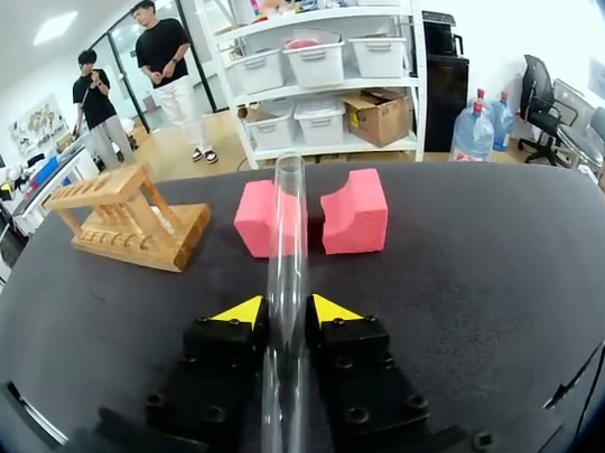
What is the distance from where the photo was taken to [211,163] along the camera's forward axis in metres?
1.96

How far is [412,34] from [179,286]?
6.126ft

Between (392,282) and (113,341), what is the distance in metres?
0.22

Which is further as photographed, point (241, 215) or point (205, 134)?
point (205, 134)

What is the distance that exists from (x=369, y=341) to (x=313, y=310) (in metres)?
0.03

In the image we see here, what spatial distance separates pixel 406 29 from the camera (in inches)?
42.31

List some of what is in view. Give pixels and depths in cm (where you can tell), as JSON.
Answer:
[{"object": "test tube", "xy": [289, 222], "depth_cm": 12.6}, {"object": "pink foam block", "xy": [356, 211], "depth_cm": 13.0}, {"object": "wooden rack", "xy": [129, 222]}, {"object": "counter", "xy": [486, 265], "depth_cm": 12.6}]

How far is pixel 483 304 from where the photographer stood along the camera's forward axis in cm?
11.0

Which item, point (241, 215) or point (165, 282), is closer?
point (241, 215)

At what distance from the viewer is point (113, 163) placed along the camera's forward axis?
1.91 m

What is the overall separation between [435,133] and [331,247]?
162.1 cm

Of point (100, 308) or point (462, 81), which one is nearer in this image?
point (100, 308)

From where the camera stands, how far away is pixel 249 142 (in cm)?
149.0

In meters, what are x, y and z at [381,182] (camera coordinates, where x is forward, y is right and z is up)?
(0.202, 0.071, 0.038)

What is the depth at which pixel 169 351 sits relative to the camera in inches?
4.93

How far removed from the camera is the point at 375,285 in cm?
13.9

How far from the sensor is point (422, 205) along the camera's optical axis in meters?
0.17

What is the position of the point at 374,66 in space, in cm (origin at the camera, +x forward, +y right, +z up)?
(98.3, 38.7, 82.4)
